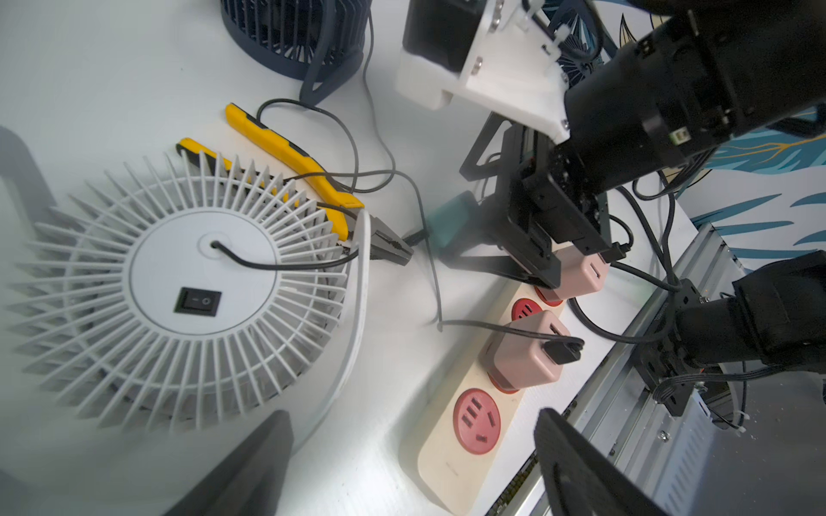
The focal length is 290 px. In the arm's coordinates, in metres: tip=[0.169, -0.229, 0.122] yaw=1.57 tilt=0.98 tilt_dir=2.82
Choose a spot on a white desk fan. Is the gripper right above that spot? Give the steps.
White desk fan: pixel (179, 290)
Going straight down, the gripper lands at: (338, 410)
Error right in the picture: about -0.086 m
Error up in the picture: about 0.045 m
Picture right, in the arm's axes = (cos(yaw), sin(yaw)) = (cos(1.57), sin(1.57)) = (0.001, 1.000)
Picture up, in the arm's axes = (-sin(yaw), cos(yaw)) = (-1.000, 0.001)
Move = error right * picture right + error up * picture up = -0.086 * (0.001, 1.000) + 0.045 * (-1.000, 0.001) = (-0.045, -0.086) m
Goal = tip + move = (0.169, -0.229) + (-0.045, -0.086) = (0.124, -0.315) m
Distance to move = sqrt((-0.045)^2 + (-0.086)^2) = 0.097 m
Lined up (within 0.02 m)? 0.097 >= 0.02, so no
